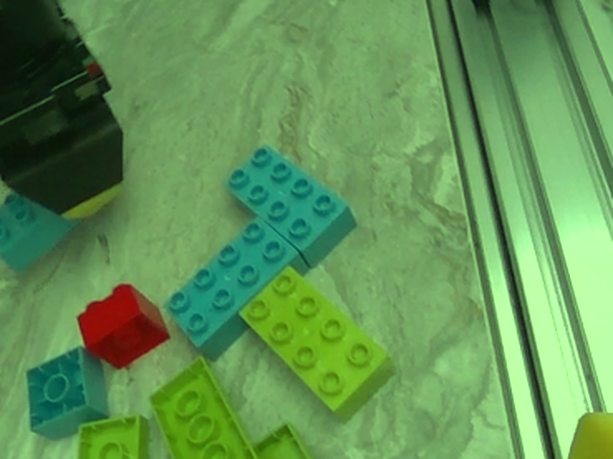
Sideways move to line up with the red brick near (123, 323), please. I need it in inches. left: 2.1 in
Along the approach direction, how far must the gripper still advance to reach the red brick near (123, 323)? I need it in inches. 7.1 in
